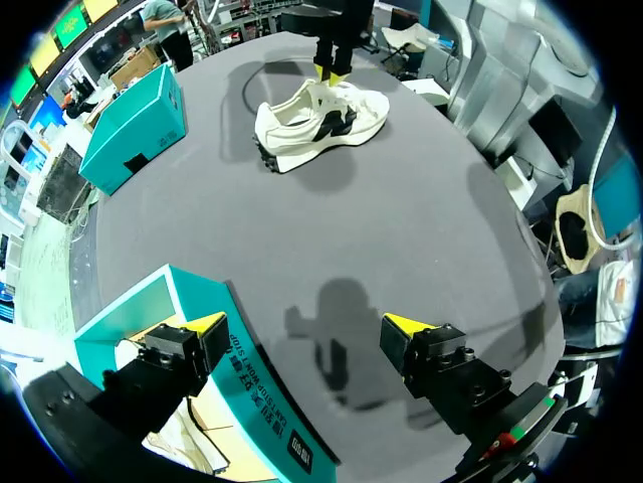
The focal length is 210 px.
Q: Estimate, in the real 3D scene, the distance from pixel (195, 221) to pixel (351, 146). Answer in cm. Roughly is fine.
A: Estimated: 32 cm.
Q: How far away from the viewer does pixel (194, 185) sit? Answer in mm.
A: Estimated at 367 mm.
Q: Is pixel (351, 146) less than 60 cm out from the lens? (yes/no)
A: yes
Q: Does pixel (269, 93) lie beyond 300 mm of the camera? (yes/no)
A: yes
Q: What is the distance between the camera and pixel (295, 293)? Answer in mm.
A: Approximately 299 mm.
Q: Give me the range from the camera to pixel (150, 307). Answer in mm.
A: Maybe 209 mm.
